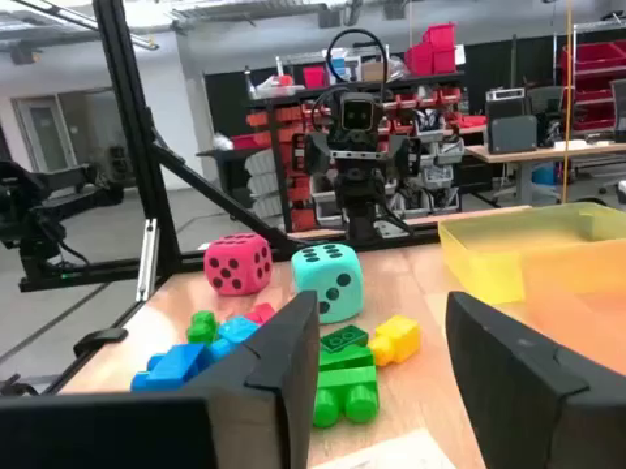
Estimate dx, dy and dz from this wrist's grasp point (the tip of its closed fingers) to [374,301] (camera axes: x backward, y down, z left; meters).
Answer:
(-0.446, 0.070, -0.063)

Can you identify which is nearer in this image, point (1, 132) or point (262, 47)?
point (262, 47)

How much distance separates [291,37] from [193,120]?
52.35 inches

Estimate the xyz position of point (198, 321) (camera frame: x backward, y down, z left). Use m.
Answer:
(-0.481, 0.097, 0.126)

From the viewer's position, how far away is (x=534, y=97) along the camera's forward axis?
2.31 metres

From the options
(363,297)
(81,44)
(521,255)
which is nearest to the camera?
(521,255)

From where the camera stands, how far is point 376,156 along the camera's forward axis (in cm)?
58.9

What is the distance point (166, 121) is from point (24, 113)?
5.463ft

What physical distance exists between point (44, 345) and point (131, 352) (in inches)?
89.03

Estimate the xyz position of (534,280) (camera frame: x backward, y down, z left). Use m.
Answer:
(-0.438, 0.050, -0.240)

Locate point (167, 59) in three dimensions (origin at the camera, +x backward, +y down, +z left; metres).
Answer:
(-4.417, -1.785, 1.468)

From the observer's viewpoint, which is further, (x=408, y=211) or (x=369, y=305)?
(x=408, y=211)

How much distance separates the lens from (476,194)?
351.8cm

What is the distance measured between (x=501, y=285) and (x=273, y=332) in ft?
1.55

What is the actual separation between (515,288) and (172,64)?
4635 millimetres

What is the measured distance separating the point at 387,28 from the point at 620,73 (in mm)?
2210

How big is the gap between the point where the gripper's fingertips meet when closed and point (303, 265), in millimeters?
403

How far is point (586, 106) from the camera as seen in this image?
11.465ft

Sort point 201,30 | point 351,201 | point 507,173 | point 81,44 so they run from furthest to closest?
point 81,44 → point 201,30 → point 507,173 → point 351,201

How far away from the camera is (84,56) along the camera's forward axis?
15.693ft

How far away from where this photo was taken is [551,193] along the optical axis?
11.096 ft

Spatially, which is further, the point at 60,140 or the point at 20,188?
the point at 60,140

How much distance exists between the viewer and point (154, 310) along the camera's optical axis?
629 millimetres

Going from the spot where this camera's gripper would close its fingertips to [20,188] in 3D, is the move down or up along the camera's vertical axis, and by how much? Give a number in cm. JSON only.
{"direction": "up", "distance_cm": 10.2}

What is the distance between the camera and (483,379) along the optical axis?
8.0 cm

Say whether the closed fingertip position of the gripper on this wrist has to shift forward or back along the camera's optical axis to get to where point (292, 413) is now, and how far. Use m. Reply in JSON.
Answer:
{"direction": "back", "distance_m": 0.037}

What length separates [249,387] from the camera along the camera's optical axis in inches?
2.42
